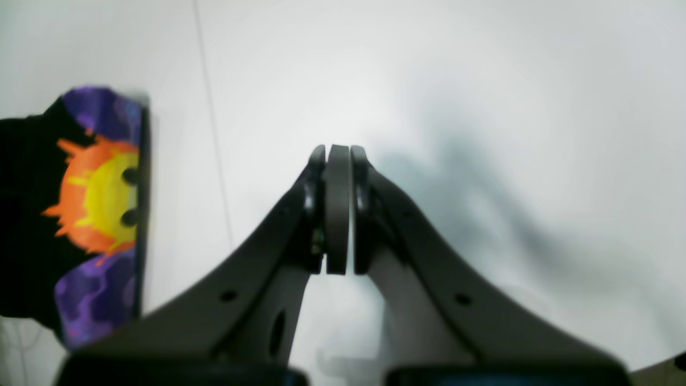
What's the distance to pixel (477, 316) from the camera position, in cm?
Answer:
5.4
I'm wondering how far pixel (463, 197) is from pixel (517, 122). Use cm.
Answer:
5.3
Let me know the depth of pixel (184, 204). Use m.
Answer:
0.221
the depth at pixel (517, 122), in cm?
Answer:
17.0
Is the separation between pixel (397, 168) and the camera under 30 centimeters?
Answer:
yep
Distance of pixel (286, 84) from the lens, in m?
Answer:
0.206
